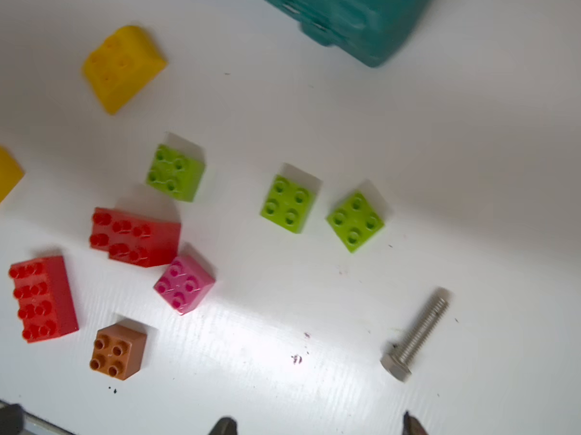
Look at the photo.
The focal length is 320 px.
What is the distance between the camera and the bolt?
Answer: 25.3 cm
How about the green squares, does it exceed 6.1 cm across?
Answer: no
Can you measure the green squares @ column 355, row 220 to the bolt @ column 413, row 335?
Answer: 9.6 cm
